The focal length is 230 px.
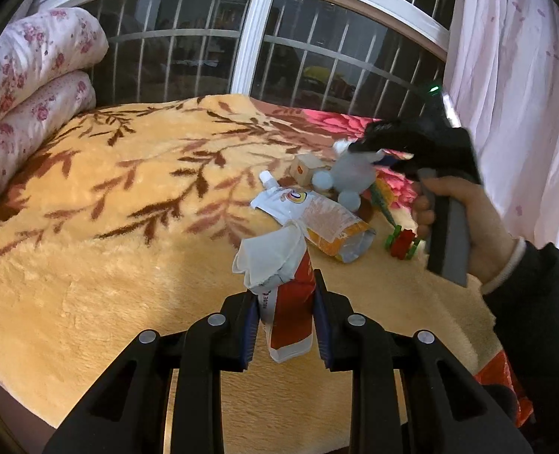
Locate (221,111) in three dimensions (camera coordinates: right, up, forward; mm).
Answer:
(-144, 280, 495)

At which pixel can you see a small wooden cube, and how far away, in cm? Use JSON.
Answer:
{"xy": [307, 168], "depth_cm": 31.2}

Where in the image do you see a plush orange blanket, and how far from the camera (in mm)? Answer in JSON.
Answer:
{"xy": [118, 223], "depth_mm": 200}

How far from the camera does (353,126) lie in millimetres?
619

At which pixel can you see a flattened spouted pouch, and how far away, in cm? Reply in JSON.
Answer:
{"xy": [316, 218], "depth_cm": 24.4}

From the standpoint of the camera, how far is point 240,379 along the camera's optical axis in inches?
4.61

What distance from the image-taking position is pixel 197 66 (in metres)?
0.573

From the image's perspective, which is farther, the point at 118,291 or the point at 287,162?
the point at 287,162

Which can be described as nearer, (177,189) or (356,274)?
(356,274)

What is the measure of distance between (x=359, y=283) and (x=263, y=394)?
131 millimetres

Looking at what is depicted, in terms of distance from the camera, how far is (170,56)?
526mm

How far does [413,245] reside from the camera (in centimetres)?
24.7

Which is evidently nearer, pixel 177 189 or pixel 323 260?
pixel 323 260

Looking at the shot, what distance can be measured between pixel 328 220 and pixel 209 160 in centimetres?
19.6

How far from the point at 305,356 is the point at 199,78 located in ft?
2.586

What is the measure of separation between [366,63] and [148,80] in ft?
2.476

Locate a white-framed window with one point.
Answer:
(248, 47)

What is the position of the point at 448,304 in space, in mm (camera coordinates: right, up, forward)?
(182, -85, 189)

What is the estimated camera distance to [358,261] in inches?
9.02

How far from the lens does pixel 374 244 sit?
0.863ft

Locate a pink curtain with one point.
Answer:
(517, 73)

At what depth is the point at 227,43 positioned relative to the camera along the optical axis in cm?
53.7
